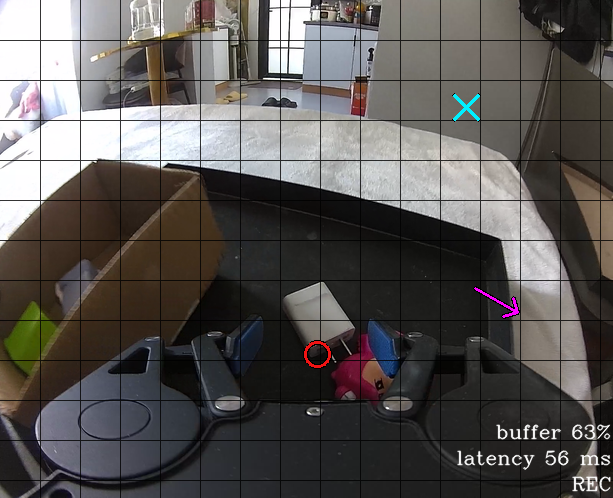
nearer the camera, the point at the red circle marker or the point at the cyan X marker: point at the red circle marker
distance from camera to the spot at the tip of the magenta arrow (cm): 20.7
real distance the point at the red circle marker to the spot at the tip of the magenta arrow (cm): 18.5
